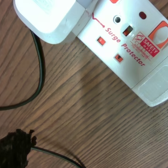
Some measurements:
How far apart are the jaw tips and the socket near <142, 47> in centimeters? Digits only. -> 8.3
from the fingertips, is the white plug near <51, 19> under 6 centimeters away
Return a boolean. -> False
